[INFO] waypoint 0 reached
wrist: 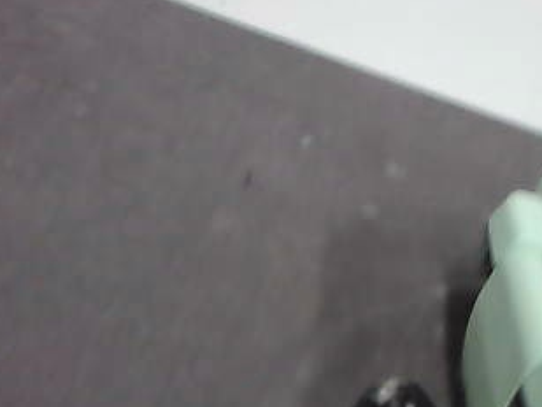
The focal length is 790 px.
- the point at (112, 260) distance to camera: 363mm.
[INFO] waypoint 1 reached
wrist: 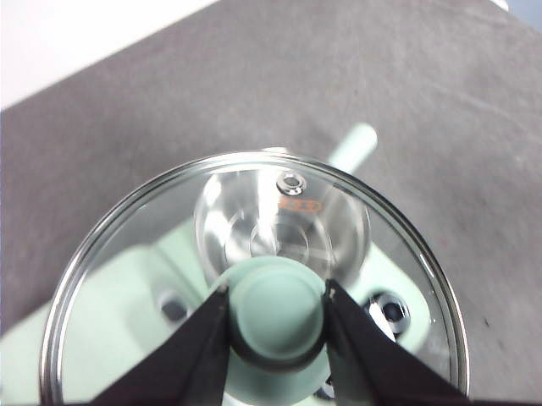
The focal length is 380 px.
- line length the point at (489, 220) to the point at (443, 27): 367mm.
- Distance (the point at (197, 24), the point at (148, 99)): 169mm.
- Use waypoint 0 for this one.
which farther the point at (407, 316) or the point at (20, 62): The point at (20, 62).
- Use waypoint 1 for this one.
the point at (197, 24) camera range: 626mm.
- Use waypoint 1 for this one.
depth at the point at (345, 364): 93mm.
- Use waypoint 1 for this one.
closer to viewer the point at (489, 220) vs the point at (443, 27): The point at (489, 220).
